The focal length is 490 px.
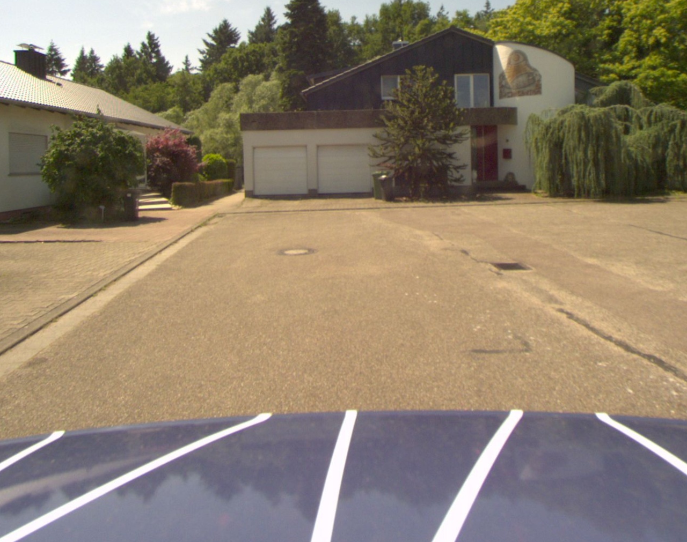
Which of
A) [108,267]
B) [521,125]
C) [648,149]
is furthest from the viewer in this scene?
[521,125]

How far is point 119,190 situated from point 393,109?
10930mm

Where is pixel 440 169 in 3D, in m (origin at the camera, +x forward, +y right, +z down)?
(18.47, 3.79, -3.91)

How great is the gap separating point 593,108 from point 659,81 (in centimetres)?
2339

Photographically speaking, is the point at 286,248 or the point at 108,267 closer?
the point at 108,267

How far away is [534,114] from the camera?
19.5 metres

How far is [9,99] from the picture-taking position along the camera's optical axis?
13.9 metres

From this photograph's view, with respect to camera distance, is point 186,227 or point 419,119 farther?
point 419,119

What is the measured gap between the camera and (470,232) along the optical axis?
11.4m

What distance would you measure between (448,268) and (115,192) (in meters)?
10.3

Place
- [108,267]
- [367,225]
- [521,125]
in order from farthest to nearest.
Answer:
[521,125] > [367,225] > [108,267]

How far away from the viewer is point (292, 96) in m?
42.3

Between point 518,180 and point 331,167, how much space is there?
804 cm

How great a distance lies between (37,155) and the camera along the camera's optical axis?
639 inches

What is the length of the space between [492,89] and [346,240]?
47.1ft

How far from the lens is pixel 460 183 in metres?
18.2

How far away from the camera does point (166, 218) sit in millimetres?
15797

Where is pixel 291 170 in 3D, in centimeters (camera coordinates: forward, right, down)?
(2048, -219, -429)

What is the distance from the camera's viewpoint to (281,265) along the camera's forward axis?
8488mm

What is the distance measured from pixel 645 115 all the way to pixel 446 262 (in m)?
15.2

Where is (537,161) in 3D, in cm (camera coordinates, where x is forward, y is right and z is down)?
(1800, 742, -413)

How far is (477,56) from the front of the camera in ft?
67.2

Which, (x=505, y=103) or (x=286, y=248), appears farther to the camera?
(x=505, y=103)
